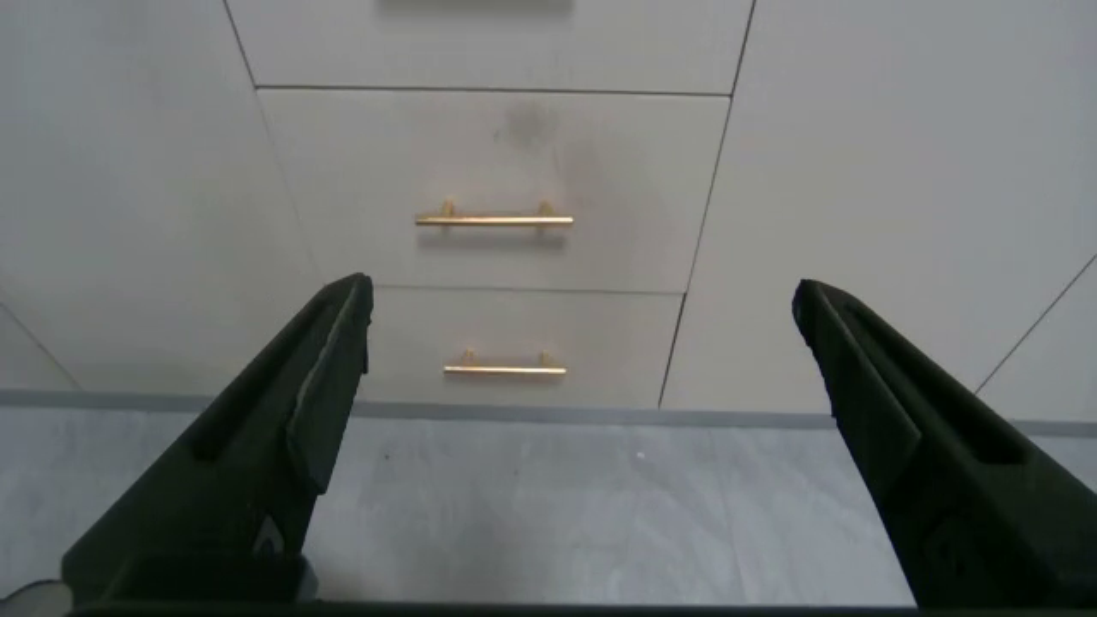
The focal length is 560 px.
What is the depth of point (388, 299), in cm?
61.8
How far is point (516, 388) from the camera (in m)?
0.714
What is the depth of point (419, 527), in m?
0.739
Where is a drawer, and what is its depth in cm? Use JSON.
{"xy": [607, 155], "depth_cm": 48.9}
